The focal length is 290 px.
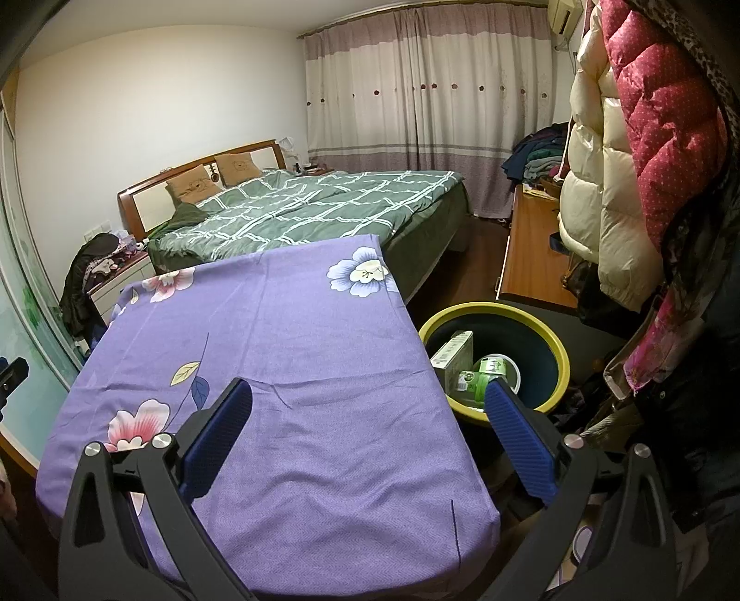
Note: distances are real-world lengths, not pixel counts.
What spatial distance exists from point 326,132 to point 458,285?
8.518 ft

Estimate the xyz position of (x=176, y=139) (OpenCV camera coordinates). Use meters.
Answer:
(-1.715, -1.463, 1.809)

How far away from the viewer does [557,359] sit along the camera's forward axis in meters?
0.339

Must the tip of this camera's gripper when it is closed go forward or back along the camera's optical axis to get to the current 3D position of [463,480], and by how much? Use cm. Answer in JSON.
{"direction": "forward", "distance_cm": 5.2}

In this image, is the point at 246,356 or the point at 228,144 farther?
the point at 228,144

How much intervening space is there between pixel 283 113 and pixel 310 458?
3593mm

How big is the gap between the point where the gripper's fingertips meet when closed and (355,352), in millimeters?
196

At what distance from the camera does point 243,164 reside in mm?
2337

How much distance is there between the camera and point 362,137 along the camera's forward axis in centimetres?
290.0

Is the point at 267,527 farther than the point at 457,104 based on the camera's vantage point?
No

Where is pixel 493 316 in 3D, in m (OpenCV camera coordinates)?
(0.212, 0.024, 0.443)

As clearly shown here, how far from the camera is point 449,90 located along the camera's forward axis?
7.165ft

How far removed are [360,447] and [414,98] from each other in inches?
125.45

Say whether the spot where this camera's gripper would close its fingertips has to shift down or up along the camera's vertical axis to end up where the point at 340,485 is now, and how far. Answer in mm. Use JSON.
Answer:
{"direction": "down", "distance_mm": 111}

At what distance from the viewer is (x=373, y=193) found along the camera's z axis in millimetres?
1620

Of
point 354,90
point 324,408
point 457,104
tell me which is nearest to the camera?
point 324,408

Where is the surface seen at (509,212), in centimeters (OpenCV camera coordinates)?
(144.6, -91.6, 252.9)

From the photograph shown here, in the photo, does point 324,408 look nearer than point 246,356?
Yes

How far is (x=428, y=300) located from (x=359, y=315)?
1384 mm

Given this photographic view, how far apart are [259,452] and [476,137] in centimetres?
301.1

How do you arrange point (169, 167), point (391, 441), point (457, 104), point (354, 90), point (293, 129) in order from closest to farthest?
point (391, 441)
point (169, 167)
point (457, 104)
point (354, 90)
point (293, 129)

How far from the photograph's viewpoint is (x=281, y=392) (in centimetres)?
28.3

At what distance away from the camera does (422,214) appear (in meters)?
1.378

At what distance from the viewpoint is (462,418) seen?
0.290 meters

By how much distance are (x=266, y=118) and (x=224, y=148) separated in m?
0.665

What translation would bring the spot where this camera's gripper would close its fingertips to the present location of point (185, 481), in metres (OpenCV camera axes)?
(-0.051, 0.013, -0.074)

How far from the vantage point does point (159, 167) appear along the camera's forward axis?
176.9 cm
